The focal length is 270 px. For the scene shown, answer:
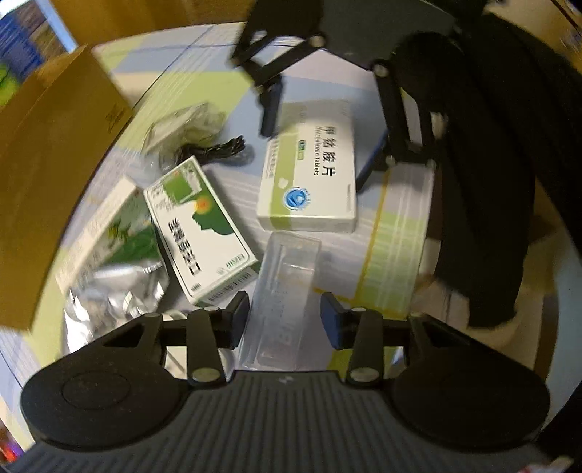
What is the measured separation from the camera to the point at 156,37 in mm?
381

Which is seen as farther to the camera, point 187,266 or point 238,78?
point 238,78

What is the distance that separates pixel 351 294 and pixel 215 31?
1.455 ft

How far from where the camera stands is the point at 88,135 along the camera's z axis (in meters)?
0.231

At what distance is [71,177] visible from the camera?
226 mm

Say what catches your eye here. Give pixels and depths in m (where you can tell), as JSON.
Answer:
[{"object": "clear plastic case", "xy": [287, 277]}, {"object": "open cardboard box", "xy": [47, 175]}, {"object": "coiled black cable", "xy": [218, 149]}, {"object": "checked tablecloth", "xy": [393, 247], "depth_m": 0.185}, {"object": "leaf-print box", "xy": [116, 233], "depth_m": 0.196}, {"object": "green medicine box", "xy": [200, 233], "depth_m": 0.175}]

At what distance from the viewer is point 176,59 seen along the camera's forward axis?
32.8cm

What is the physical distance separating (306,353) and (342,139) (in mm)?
158

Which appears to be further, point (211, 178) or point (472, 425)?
point (211, 178)

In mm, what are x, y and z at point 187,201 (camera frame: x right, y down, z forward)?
(-71, -22, 186)

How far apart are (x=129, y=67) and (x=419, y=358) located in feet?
1.730

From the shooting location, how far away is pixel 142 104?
0.970 feet

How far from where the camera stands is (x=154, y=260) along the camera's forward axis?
16.5 centimetres

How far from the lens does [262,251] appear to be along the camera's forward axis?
0.644ft

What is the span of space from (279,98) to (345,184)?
0.077m

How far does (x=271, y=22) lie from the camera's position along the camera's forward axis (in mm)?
113

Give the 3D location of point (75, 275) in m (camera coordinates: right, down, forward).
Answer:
(-0.174, 0.037, 0.172)

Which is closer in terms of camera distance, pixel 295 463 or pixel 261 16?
pixel 295 463
